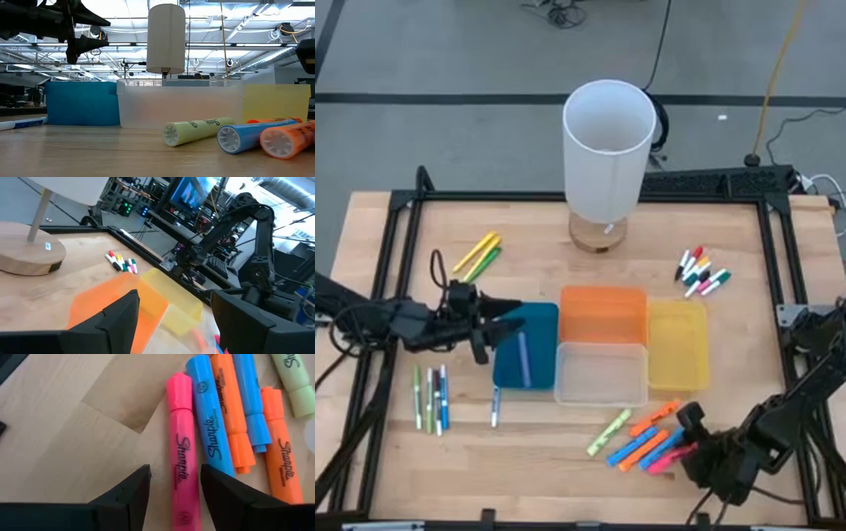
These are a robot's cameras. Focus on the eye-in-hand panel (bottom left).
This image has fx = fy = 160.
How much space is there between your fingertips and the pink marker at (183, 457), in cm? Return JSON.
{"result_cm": 1.5}
